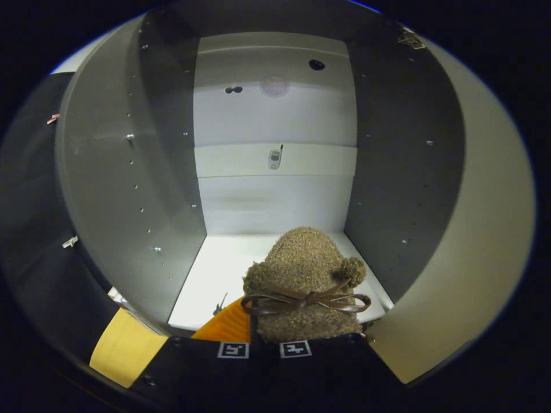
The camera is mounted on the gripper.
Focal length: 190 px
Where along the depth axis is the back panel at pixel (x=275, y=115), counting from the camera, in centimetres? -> 33.8
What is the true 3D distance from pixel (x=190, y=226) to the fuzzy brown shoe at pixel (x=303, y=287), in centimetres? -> 28.5
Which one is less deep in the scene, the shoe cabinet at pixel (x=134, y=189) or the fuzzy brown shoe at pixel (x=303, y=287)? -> fuzzy brown shoe
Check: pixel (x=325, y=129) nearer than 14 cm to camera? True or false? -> False
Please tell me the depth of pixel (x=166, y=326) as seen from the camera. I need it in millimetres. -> 180
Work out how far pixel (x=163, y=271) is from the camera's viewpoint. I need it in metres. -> 0.215
